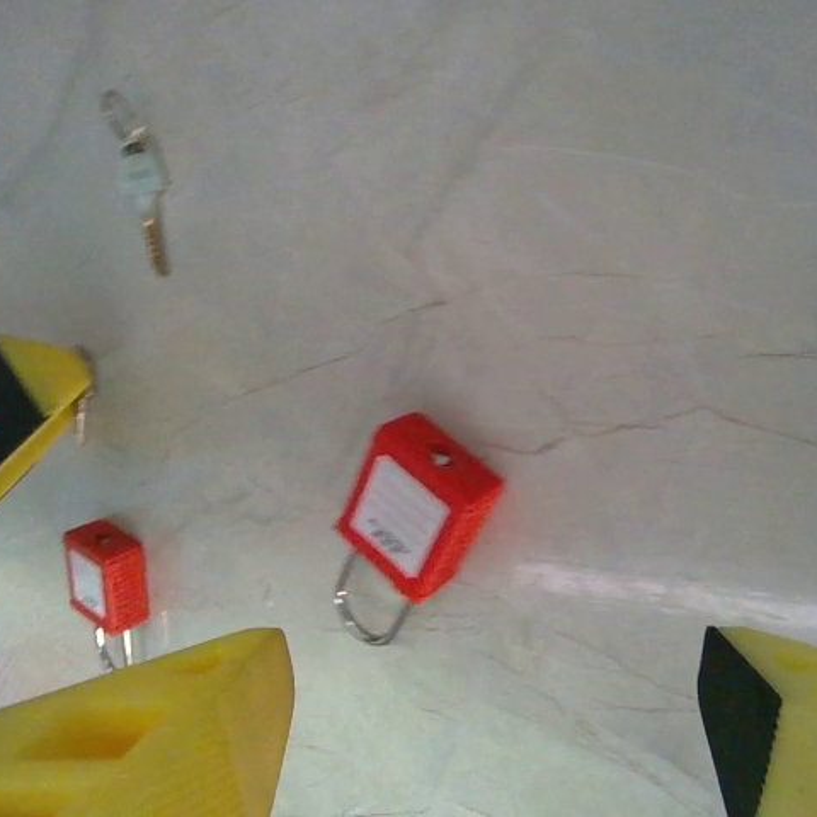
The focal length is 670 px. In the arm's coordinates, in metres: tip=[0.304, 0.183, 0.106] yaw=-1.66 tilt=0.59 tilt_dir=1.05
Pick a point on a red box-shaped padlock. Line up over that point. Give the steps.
Red box-shaped padlock: pixel (422, 497)
Where the gripper would land: (687, 476)
Gap right in the image ≈ -0.070 m
Gap up in the image ≈ -0.012 m
Image right, in the arm's axes = (cos(yaw), sin(yaw)) = (cos(-1.66), sin(-1.66)) = (-0.089, -0.996)
Image up, in the arm's axes = (-sin(yaw), cos(yaw)) = (0.996, -0.089)
Move = gap right × image right + gap up × image up = -0.070 × (-0.089, -0.996) + (-0.012) × (0.996, -0.089) = (-0.006, 0.071) m
New position = tip + move = (0.304, 0.183) + (-0.006, 0.071) = (0.298, 0.254) m
Length of the move = √((-0.006)² + 0.071²) = 0.071 m
Lined up before moving (within 0.02 m)? 0.071 ≥ 0.02, so no
